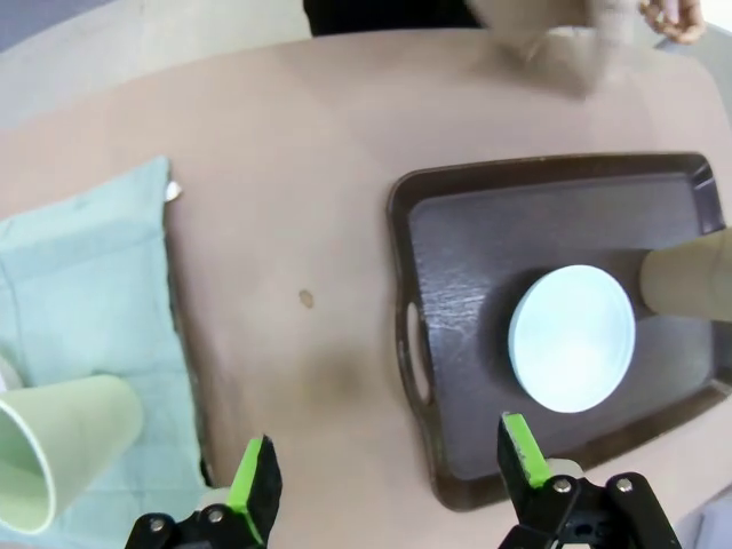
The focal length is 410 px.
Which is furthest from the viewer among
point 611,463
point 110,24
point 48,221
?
point 110,24

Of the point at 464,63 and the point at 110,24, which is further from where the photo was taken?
the point at 110,24

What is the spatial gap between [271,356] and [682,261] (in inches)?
14.18

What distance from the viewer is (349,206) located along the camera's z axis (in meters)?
0.340

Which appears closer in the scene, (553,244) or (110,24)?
(553,244)

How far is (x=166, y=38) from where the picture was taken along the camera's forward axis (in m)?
1.045

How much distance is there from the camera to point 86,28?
993 mm

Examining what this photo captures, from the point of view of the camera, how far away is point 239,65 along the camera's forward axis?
1.066 feet

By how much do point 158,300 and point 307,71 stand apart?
232mm

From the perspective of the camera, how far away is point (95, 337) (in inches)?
11.01

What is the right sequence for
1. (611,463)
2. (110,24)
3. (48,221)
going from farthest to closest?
(110,24), (611,463), (48,221)

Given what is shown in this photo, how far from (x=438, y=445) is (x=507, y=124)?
31.0 centimetres

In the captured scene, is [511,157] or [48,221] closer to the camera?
[48,221]

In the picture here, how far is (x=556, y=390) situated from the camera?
1.022 ft

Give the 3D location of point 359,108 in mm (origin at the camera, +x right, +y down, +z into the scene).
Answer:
(0, -154, 344)

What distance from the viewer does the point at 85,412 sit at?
8.68 inches

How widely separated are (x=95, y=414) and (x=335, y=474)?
0.203 meters

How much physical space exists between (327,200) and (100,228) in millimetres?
188

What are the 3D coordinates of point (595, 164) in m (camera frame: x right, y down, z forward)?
(0.243, -0.123, 0.369)

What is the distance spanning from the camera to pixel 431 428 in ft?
1.124

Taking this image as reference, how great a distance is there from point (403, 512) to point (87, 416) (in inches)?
11.05

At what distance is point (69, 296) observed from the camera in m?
0.277

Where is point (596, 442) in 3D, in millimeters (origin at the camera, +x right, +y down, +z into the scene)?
(241, 162, 354)
